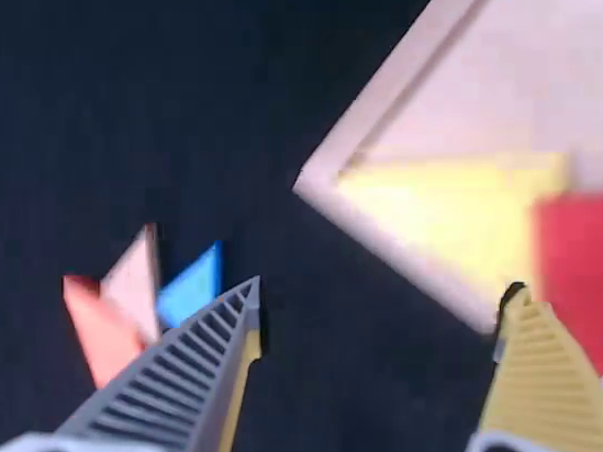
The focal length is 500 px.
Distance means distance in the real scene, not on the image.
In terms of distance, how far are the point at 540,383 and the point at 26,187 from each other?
7.83 inches

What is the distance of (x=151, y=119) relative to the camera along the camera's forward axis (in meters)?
0.187

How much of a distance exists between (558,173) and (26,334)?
0.217m

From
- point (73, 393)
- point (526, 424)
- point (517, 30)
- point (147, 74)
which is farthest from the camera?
point (73, 393)

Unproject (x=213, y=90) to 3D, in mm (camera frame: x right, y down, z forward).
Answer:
(-32, -49, 179)

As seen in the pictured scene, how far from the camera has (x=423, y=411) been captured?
0.597 ft

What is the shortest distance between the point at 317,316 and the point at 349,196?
0.155 feet

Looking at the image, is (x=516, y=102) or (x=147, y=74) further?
(x=147, y=74)

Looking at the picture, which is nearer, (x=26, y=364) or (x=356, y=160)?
(x=356, y=160)

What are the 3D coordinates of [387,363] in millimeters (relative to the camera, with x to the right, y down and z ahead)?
(31, 50, 182)

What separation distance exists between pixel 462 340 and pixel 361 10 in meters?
0.116

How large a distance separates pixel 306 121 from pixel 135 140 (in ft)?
0.222

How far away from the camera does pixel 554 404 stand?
0.283 feet

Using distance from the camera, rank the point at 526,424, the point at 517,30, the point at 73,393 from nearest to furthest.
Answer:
the point at 526,424, the point at 517,30, the point at 73,393

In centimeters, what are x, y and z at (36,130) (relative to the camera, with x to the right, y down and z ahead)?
(-10.7, -3.9, 19.9)

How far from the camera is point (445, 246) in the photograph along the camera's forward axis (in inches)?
6.43

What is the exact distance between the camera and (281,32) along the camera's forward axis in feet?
0.555

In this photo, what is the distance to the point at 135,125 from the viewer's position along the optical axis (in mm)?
189

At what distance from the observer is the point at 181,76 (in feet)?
0.593

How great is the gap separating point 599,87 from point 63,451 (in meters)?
0.164

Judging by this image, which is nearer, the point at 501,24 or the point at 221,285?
the point at 501,24

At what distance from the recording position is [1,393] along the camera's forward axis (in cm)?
22.7

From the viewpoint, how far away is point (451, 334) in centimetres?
17.4
